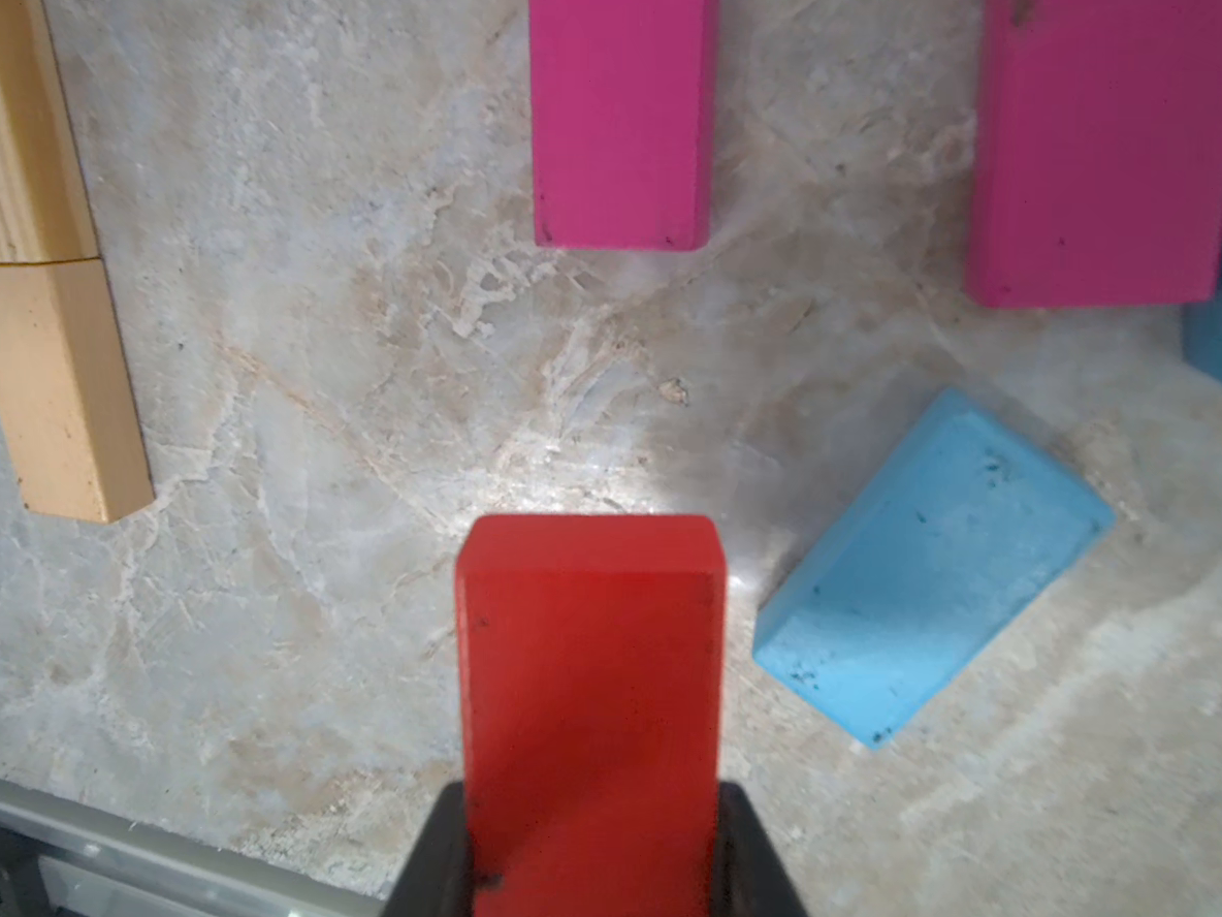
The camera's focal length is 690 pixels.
Query: length the loose light blue block at (931,567) please
A. 0.058 m
B. 0.017 m
C. 0.031 m
Result: A
Query: Identify whichever of the red block at (590,666) and the loose light blue block at (931,567) lies farther from the camera.
A. the loose light blue block
B. the red block
Result: A
